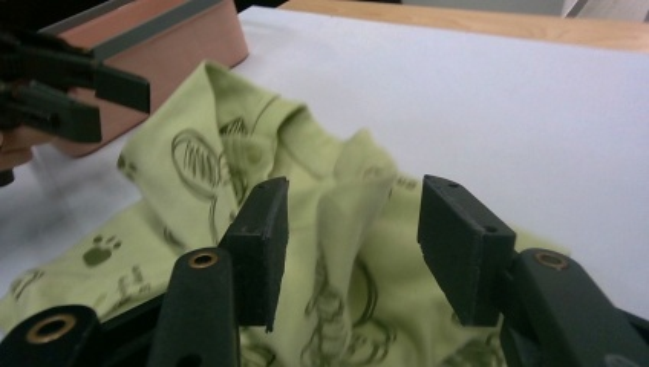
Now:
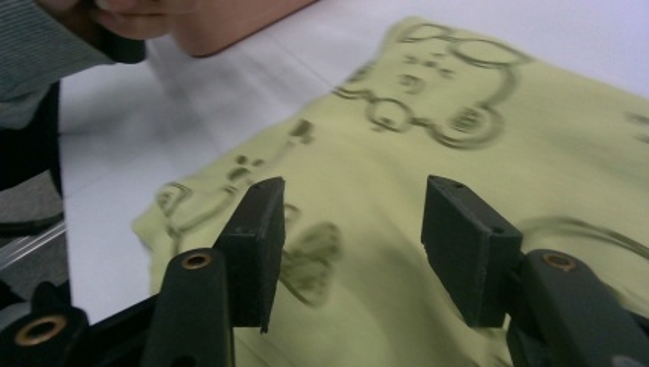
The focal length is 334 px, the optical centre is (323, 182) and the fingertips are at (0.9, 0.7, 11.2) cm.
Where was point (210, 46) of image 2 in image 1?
[85, 148]
